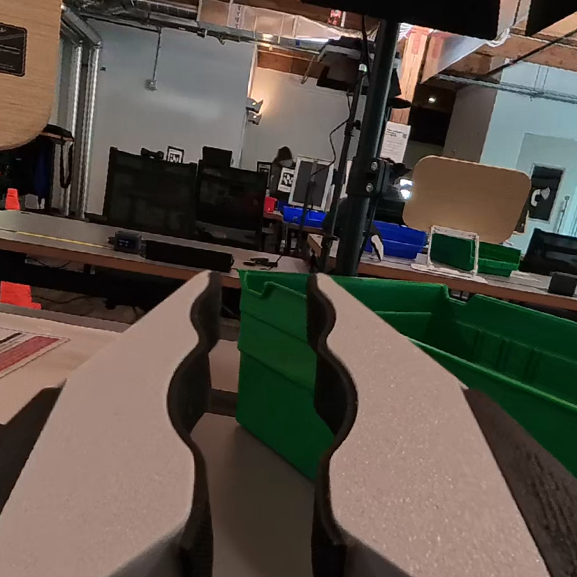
Q: Depth of the spot at (267, 501) from the viewer (centimetres)?
A: about 28.2 cm
Q: Does the camera see the spot at (515, 517) at a greater distance than the spot at (310, 420)?
A: no
Q: Need to know how much deeper the spot at (531, 337) is than the spot at (367, 557). Answer in centimetres.
A: about 34.7 cm
Q: Which one is more in the foreground, the spot at (223, 416) or the spot at (175, 318)?
A: the spot at (175, 318)
Q: Between the spot at (267, 501) and the spot at (531, 337), what's the distance (centimetres)?
A: about 23.9 cm
